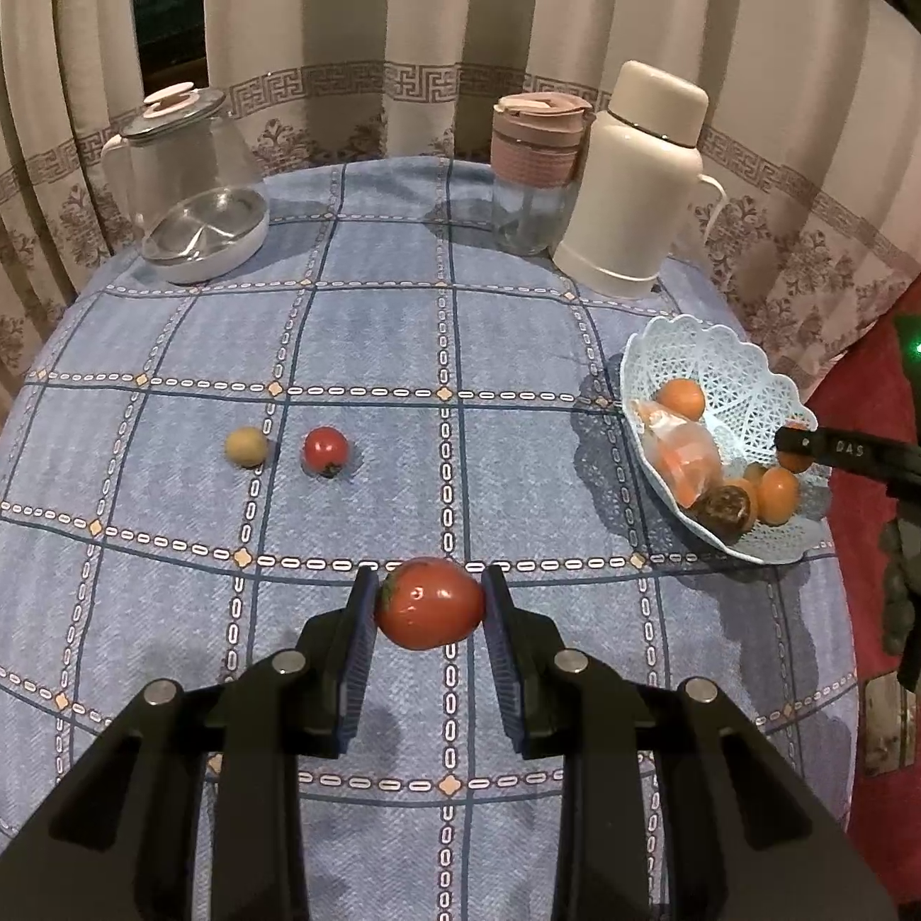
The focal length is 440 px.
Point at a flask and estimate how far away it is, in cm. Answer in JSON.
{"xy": [632, 177], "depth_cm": 29.2}
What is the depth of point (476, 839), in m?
0.173
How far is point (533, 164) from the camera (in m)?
0.318
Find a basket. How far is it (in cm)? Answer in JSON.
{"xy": [738, 383], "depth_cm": 32.2}
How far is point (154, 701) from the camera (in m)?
0.061
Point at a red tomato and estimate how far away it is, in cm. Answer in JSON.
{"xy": [428, 602], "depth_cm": 10.8}
